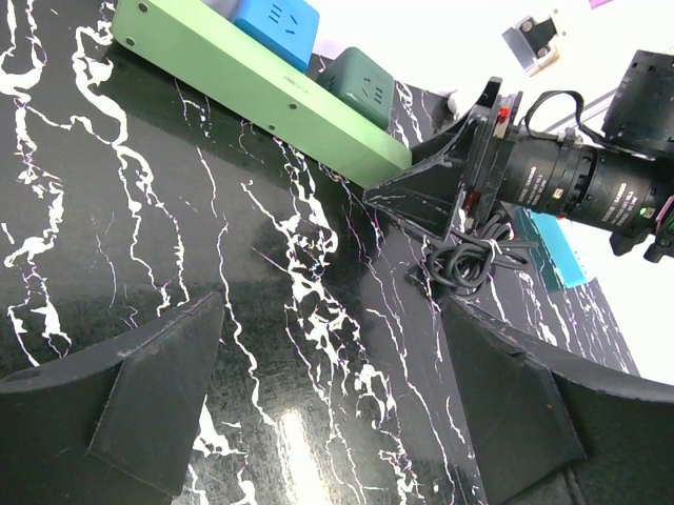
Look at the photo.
Operator: Identify whichever of the point at (x=608, y=162) and the point at (x=70, y=382) lies farther from the camera.
Robot: the point at (x=608, y=162)
Operator: Measure how far the point at (x=608, y=162) and the point at (x=284, y=148) are from each other. (Unit: cm) Roughly is fine.
Robot: 24 centimetres
Operator: Which lies at the greater depth: the point at (x=348, y=418) or the point at (x=654, y=354)?
Robot: the point at (x=654, y=354)
Operator: Identify the one closer to the camera: the point at (x=27, y=106) or the point at (x=284, y=148).
Robot: the point at (x=27, y=106)
Operator: Estimate how far from the lens the point at (x=405, y=300) is. (Unit: cm) Roughly is fine.
Robot: 37 centimetres
Operator: Measure how far the point at (x=70, y=382) and the point at (x=654, y=354) are from each other. (Unit: cm) Roughly is fine.
Robot: 84 centimetres
